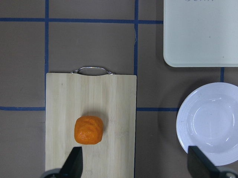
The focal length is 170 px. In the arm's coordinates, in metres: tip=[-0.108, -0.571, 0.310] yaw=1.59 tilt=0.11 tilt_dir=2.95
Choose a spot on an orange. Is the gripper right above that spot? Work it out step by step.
Orange: pixel (89, 130)
Where the gripper would land: (123, 110)
Offset right in the image ≈ -0.082 m
Offset up in the image ≈ -0.036 m
Image right, in the arm's axes = (cos(yaw), sin(yaw)) = (cos(1.59), sin(1.59)) = (-0.019, 1.000)
Image up, in the arm's axes = (-sin(yaw), cos(yaw)) = (-1.000, -0.019)
Move = offset right × image right + offset up × image up = -0.082 × (-0.019, 1.000) + (-0.036) × (-1.000, -0.019) = (0.038, -0.081) m
Target = tip + move = (-0.108, -0.571) + (0.038, -0.081) = (-0.070, -0.652) m
Distance to move = √(0.038² + (-0.081)²) = 0.089 m
Lined up (within 0.02 m)? 0.089 ≥ 0.02, so no
